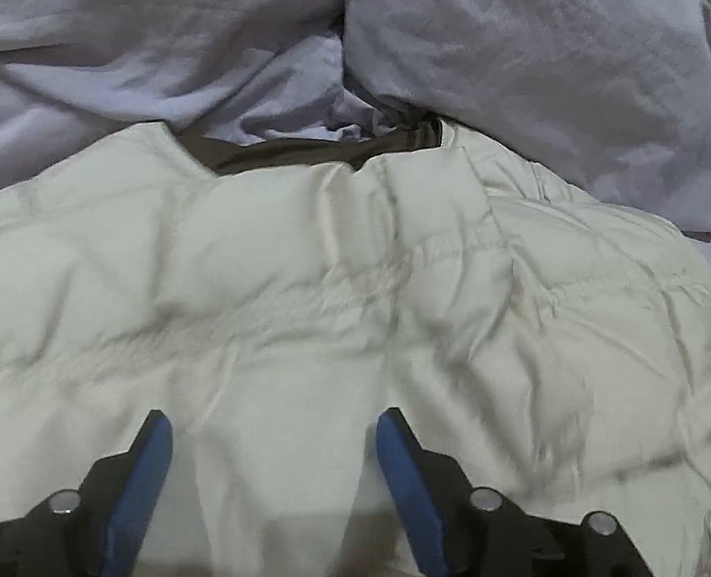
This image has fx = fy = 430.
### Is it more than 6.7 cm from the camera to the spot at x=339, y=553? Answer yes or no.
yes

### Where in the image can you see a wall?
I can't find the wall in this picture.

### What's the distance from my viewpoint to the cream puffer jacket at x=209, y=305?
Along the camera's viewing axis, the cream puffer jacket at x=209, y=305 is 13.3 cm out.

